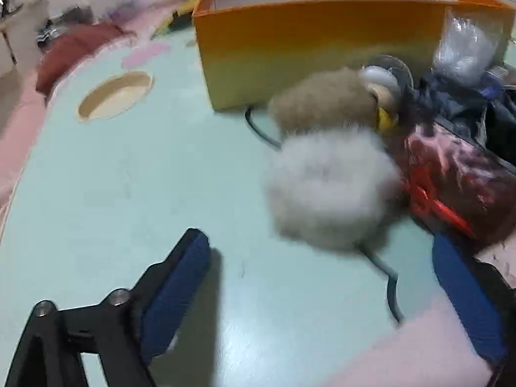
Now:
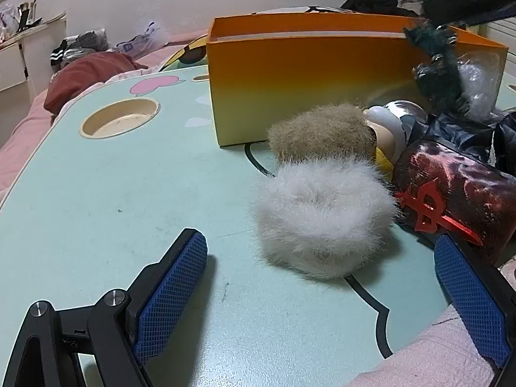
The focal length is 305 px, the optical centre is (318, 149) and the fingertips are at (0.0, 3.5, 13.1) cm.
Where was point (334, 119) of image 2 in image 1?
[335, 86]
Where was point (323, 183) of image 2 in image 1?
[329, 156]
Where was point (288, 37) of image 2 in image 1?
[281, 3]
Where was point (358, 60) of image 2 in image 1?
[352, 20]
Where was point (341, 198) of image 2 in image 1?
[346, 171]
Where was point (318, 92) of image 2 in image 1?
[313, 52]
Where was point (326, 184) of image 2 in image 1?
[331, 157]
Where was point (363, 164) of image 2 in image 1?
[367, 133]
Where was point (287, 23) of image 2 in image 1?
out of view
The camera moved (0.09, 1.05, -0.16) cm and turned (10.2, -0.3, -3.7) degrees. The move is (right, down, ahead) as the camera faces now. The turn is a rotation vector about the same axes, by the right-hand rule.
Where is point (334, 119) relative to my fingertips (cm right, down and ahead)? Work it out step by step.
Same point in image 1: (335, 86)
Lens distortion: small
Without the rotation = (335, 86) rotated by (-10.2, 0.3, 3.7) degrees = (338, 142)
Parallax in y = 142 - 119 = 23 px
Pixels from centre = 142 - 149 = -7 px
Depth = (focal length · move down - pixels from centre · move ahead) / parallax = (305 · 1.05 - (-7) · (-0.16)) / 23 = (320.25 - 1.12) / 23 = 319.13 / 23 = 13.9 cm
Right of the camera = (x - centre x) · depth / focal length = (334 - 318) · 13.9 / 305 = 0.7 cm
Down from the camera = (y - centre y) · depth / focal length = (119 - 149) · 13.9 / 305 = -1.4 cm
From the fingertips = (right, down, depth) - fingertips = (0.7, -1.4, 13.9) - (0.0, 3.5, 13.1) = (0.7, -4.9, 0.8) cm
Would closing now pinch that exact spot? no
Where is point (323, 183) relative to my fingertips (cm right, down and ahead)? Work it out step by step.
Same point in image 1: (329, 156)
Lens distortion: small
Without the rotation = (329, 156) rotated by (-10.2, 0.3, 3.7) degrees = (329, 212)
Parallax in y = 212 - 183 = 29 px
Pixels from centre = 212 - 149 = 63 px
Depth = (focal length · move down - pixels from centre · move ahead) / parallax = (305 · 1.05 - 63 · (-0.16)) / 29 = (320.25 - (-10.08)) / 29 = 330.33 / 29 = 11.4 cm
Right of the camera = (x - centre x) · depth / focal length = (323 - 318) · 11.4 / 305 = 0.2 cm
Down from the camera = (y - centre y) · depth / focal length = (183 - 149) · 11.4 / 305 = 1.3 cm
From the fingertips = (right, down, depth) - fingertips = (0.2, 1.3, 11.4) - (0.0, 3.5, 13.1) = (0.2, -2.2, -1.7) cm
Would closing now pinch that exact spot? no
